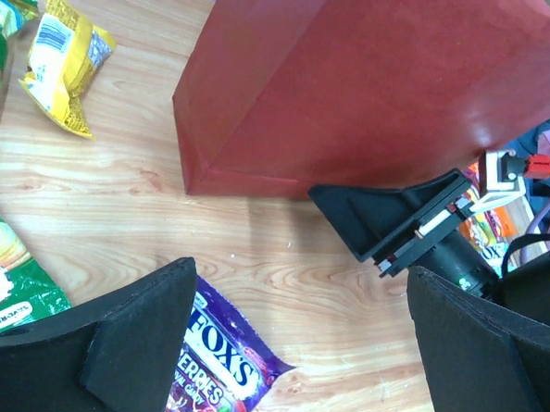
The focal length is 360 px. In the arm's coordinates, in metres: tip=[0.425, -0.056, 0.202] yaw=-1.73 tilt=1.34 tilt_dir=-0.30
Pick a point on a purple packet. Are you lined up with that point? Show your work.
Purple packet: pixel (227, 368)
Going straight down, the gripper lands at: (185, 327)
Gap right in the image ≈ 0.031 m
Gap up in the image ≈ -0.030 m
Image right, in the arm's axes = (cos(yaw), sin(yaw)) = (cos(-1.73), sin(-1.73)) = (-0.159, -0.987)
Image up, in the arm's axes = (-sin(yaw), cos(yaw)) = (0.987, -0.159)
Move = gap right × image right + gap up × image up = 0.031 × (-0.159, -0.987) + (-0.030) × (0.987, -0.159) = (-0.035, -0.026) m
New position = tip + move = (0.425, -0.056) + (-0.035, -0.026) = (0.390, -0.082) m
Length of the move = √((-0.035)² + (-0.026)²) = 0.044 m
Lined up (within 0.02 m)? 0.044 ≥ 0.02, so no
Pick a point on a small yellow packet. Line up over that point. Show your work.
Small yellow packet: pixel (70, 46)
Going straight down, the gripper lands at: (185, 327)
Gap right in the image ≈ -0.133 m
Gap up in the image ≈ 0.193 m
Image right, in the arm's axes = (cos(yaw), sin(yaw)) = (cos(-1.73), sin(-1.73)) = (-0.159, -0.987)
Image up, in the arm's axes = (-sin(yaw), cos(yaw)) = (0.987, -0.159)
Move = gap right × image right + gap up × image up = -0.133 × (-0.159, -0.987) + 0.193 × (0.987, -0.159) = (0.212, 0.101) m
New position = tip + move = (0.425, -0.056) + (0.212, 0.101) = (0.637, 0.045) m
Length of the move = √(0.212² + 0.101²) = 0.235 m
Lined up already (within 0.02 m)? 0.235 ≥ 0.02, so no
